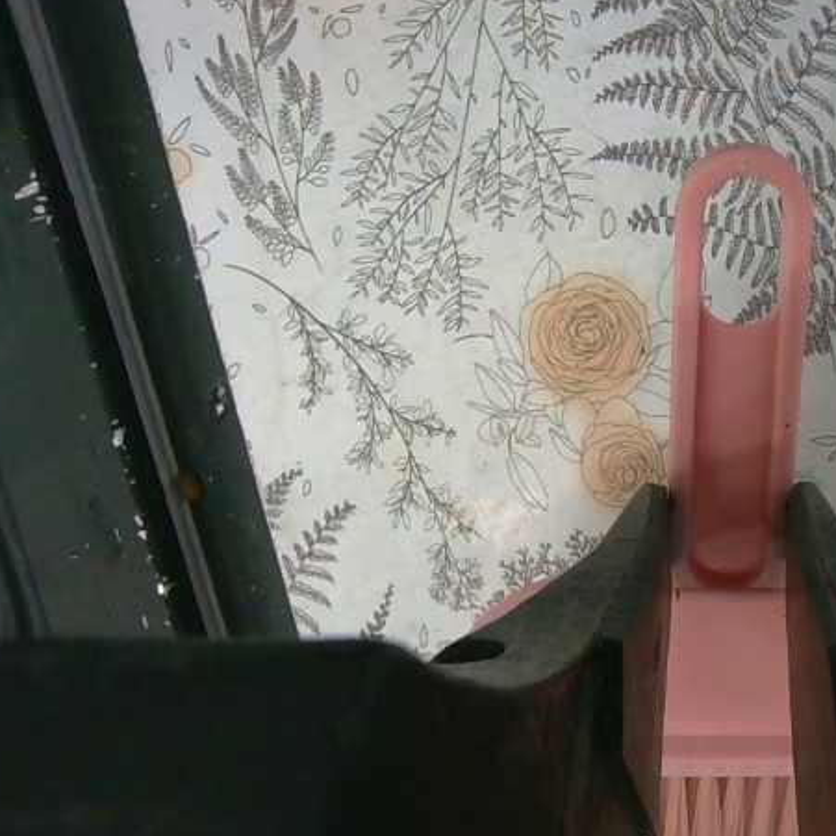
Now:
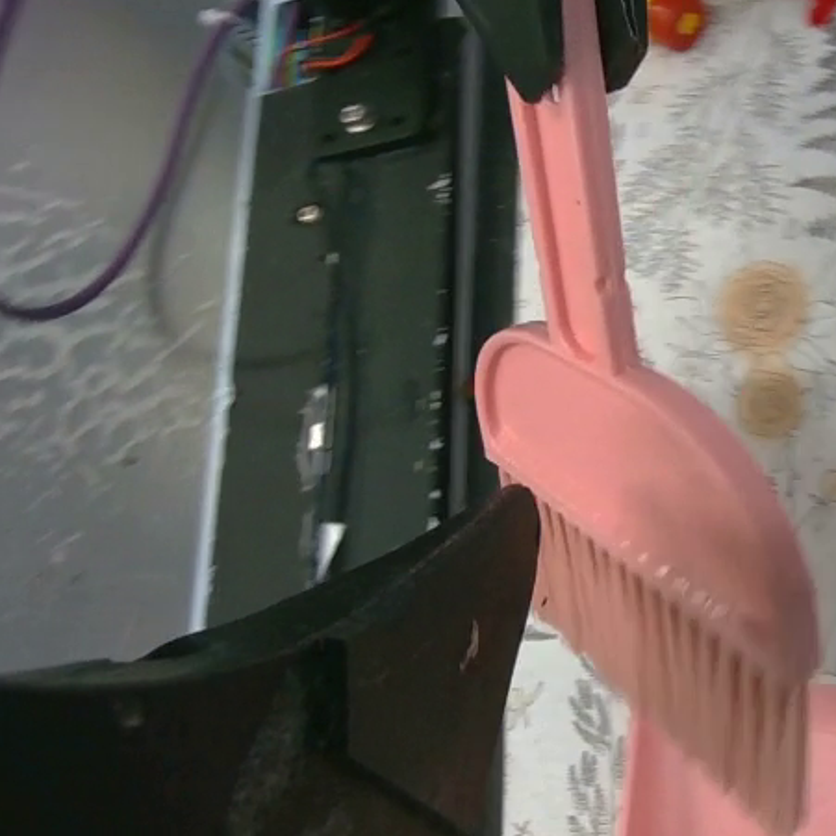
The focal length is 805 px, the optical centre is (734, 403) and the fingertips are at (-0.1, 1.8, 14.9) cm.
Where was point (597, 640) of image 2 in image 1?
out of view
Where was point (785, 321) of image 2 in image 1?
[622, 354]
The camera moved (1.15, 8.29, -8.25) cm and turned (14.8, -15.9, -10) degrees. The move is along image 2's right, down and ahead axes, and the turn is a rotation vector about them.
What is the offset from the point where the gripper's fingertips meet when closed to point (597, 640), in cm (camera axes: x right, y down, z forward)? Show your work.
Same point in image 1: out of view, so can't triangulate
Estimated depth: about 20.3 cm
Right of the camera = (x - centre x) * depth / focal length = (597 - 734) * 20.3 / 805 = -3.5 cm
Down from the camera = (y - centre y) * depth / focal length = (640 - 403) * 20.3 / 805 = 6.0 cm
Offset = (right, down, depth) - fingertips = (-3.5, 6.0, 20.3) - (-0.1, 1.8, 14.9) = (-3.4, 4.2, 5.4) cm
Between the fingers? no
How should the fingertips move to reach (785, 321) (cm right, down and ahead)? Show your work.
Same point in image 1: (622, 354)
Lens distortion: small
Without the rotation = (622, 354) rotated by (-14.8, 15.9, 10) degrees = (839, 565)
Parallax in y = 565 - 321 = 244 px
Pixels from centre = 565 - 403 = 162 px
Depth = (focal length * move down - pixels from centre * move ahead) / parallax = (805 * 8.29 - 162 * (-8.25)) / 244 = (6673.45 - (-1336.5)) / 244 = 8009.95 / 244 = 32.8 cm
Right of the camera = (x - centre x) * depth / focal length = (785 - 734) * 32.8 / 805 = 2.1 cm
Down from the camera = (y - centre y) * depth / focal length = (321 - 403) * 32.8 / 805 = -3.3 cm
Offset = (right, down, depth) - fingertips = (2.1, -3.3, 32.8) - (-0.1, 1.8, 14.9) = (2.2, -5.1, 17.9) cm
Between the fingers? no
